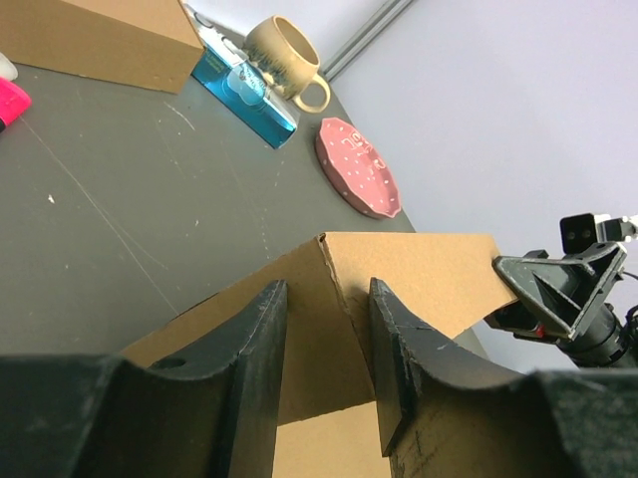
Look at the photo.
Operator: Does the paper box seen at (143,44) fall outside a 20 inches radius around the gripper's fingertips? Return JSON.
Robot: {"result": false}
Operator: right or left: which way should the blue carton seen at (224,70) be moved, in this photo, to come into line with the gripper? Return JSON.
Robot: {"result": "right"}
Operator: Would advancing the gripper 34 inches along its pointing direction leave the fingertips short of the point level with the blue carton seen at (224,70)? Return JSON.
Robot: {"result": false}
